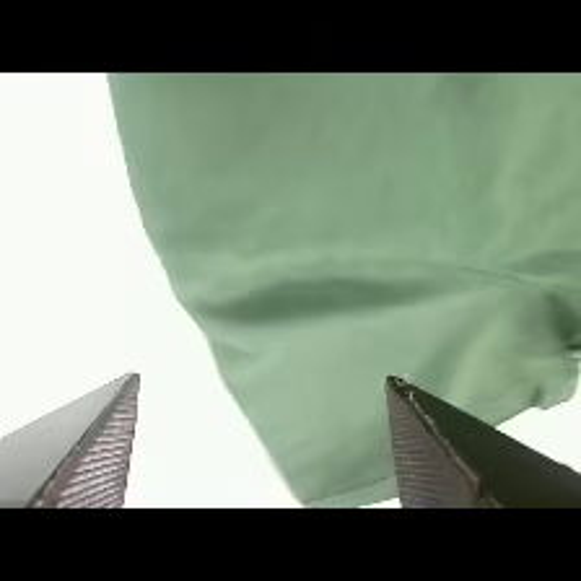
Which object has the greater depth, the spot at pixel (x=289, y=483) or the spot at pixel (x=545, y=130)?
The spot at pixel (x=289, y=483).
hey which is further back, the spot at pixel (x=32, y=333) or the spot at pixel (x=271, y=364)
The spot at pixel (x=271, y=364).
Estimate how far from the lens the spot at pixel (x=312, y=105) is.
Approximately 19.3 centimeters.
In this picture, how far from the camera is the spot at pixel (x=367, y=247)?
Approximately 24.3 centimeters.
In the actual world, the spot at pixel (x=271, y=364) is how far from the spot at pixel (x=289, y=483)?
Approximately 10.4 centimeters.
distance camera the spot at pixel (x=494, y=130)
Approximately 22.7 centimeters.
